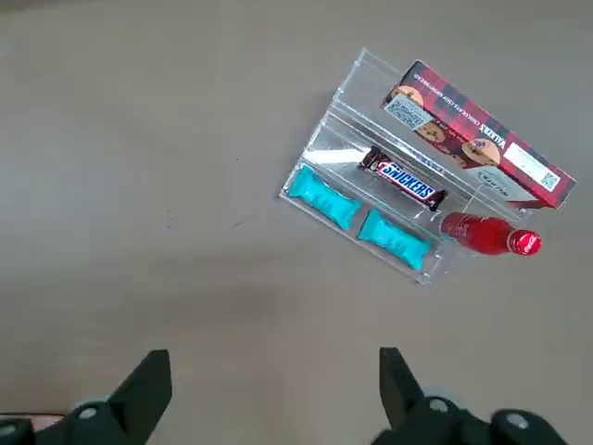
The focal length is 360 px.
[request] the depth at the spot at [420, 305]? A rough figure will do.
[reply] 67 centimetres
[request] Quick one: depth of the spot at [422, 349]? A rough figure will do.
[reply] 67 centimetres
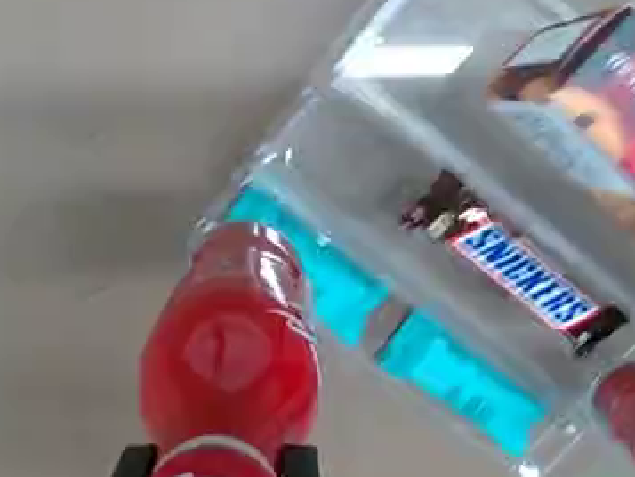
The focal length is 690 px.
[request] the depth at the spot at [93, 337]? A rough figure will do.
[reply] 50 centimetres
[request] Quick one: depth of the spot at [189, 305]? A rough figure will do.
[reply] 19 centimetres
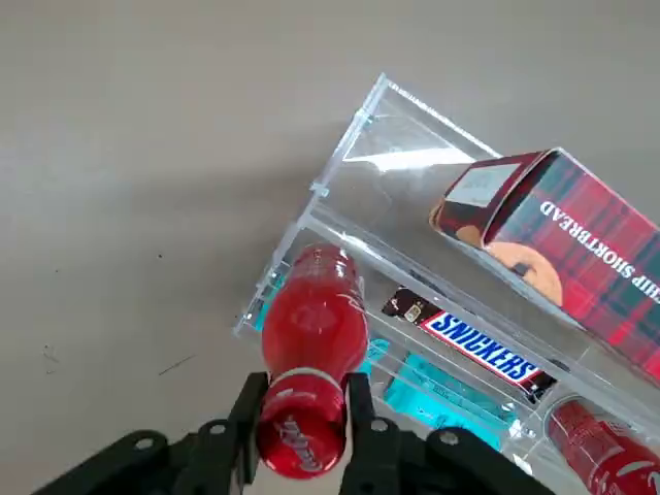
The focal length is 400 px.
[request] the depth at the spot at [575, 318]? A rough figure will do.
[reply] 14 centimetres
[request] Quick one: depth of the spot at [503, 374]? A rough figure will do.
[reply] 29 centimetres
